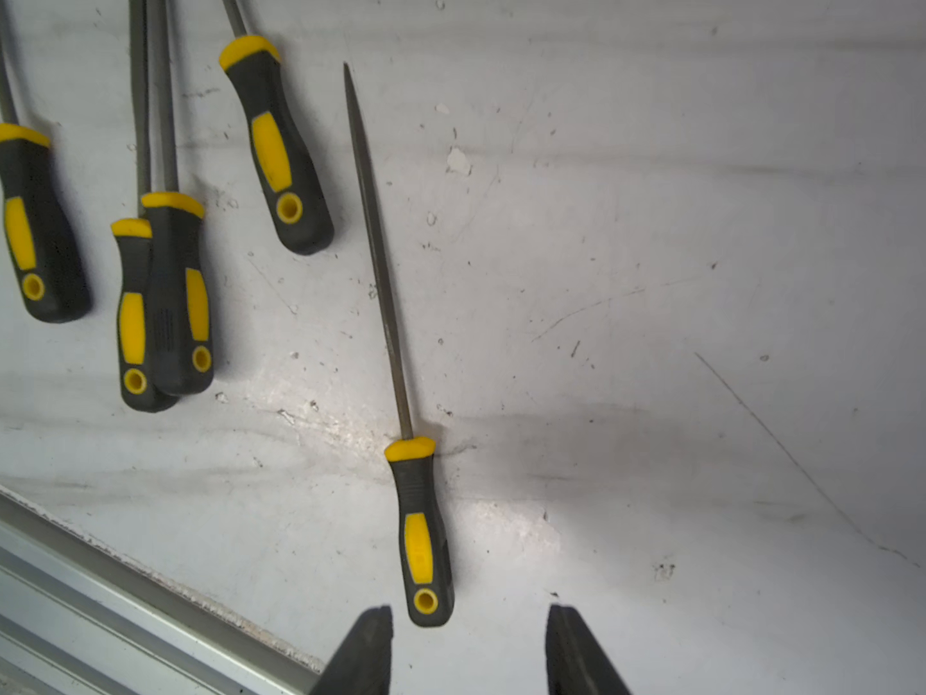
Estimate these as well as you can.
In the gripper frame, how far must I translate up or down so I'm aligned with the black handle at (248, 57)?
Options: 11.2 cm up | 11.2 cm down
11.2 cm up
How far left or right should I steer the arm to line up with the black handle at (248, 57)?
Options: 6.9 cm to the left | 6.9 cm to the right
6.9 cm to the left
Along the approach vector, what's the offset from the TCP to the black handle at (248, 57)?
Options: 3.6 cm | 5.9 cm | 9.5 cm
9.5 cm
